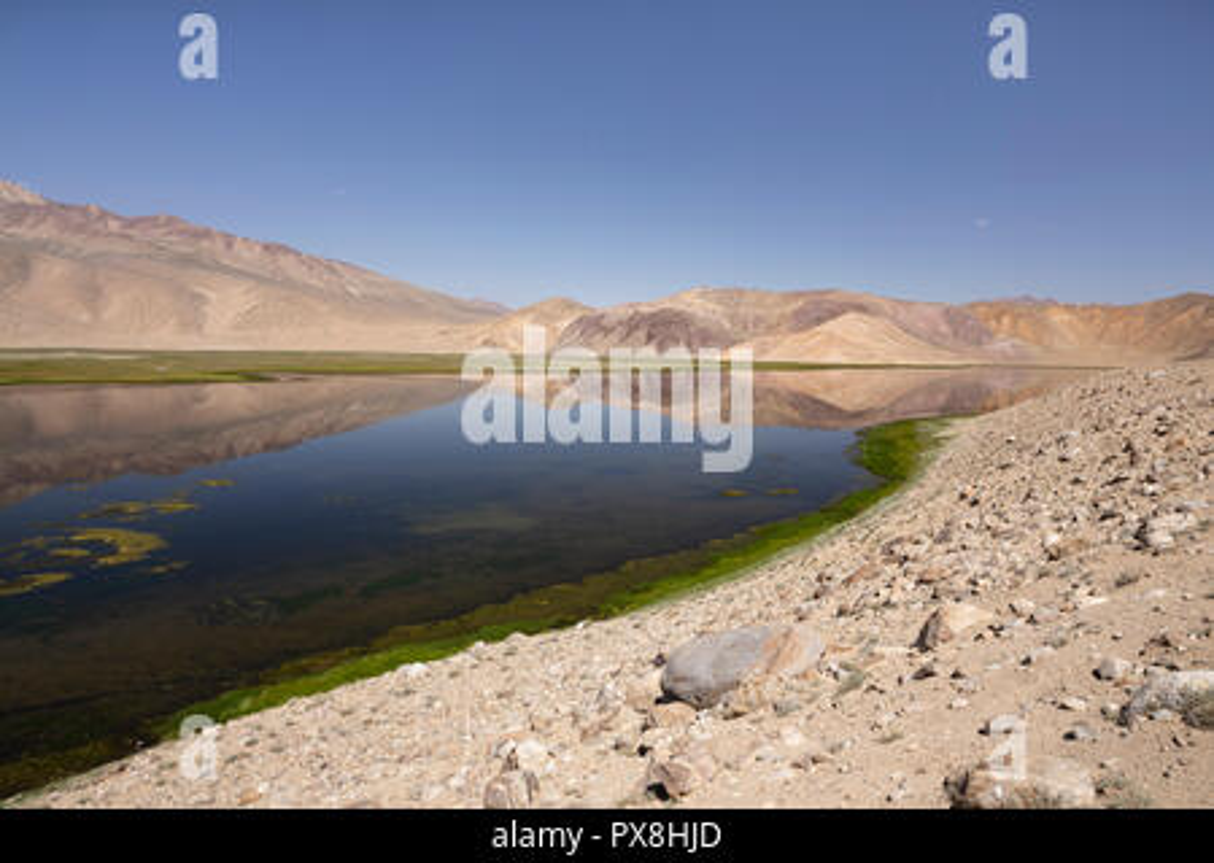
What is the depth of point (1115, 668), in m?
6.19
